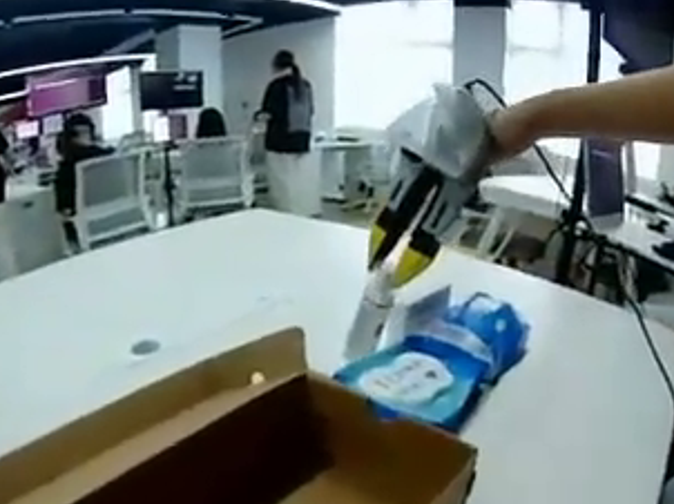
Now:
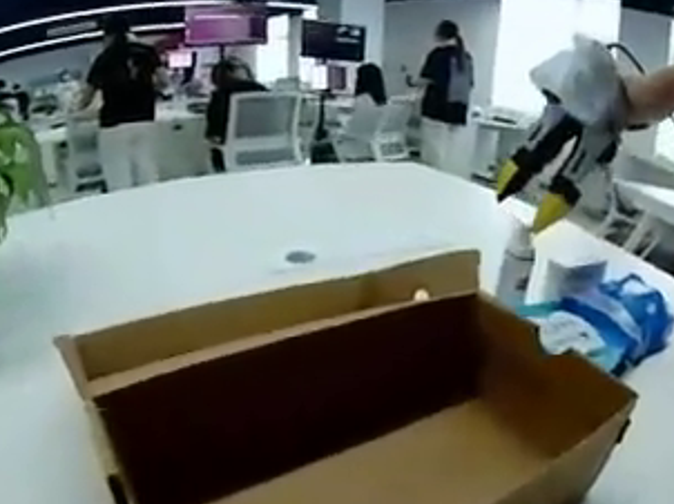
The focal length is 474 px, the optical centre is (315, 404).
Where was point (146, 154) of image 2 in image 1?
[1, 239]
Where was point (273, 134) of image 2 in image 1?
[121, 197]
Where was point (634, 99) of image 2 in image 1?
moved
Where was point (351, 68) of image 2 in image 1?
[192, 114]
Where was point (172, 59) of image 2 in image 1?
[20, 129]
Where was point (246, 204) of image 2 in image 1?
[95, 289]
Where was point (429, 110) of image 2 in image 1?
[272, 144]
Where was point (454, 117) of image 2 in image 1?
[297, 146]
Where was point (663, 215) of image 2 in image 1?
[516, 203]
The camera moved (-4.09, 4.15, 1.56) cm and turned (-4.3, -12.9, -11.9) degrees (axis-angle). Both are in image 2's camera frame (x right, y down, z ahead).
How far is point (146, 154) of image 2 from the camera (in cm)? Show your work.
Same point in image 1: (1, 239)
Lens distortion: too large to triangulate
Depth ≈ 237.0 cm
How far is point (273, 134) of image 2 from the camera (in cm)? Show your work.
Same point in image 1: (121, 197)
Lens distortion: too large to triangulate
Depth ≈ 249.9 cm
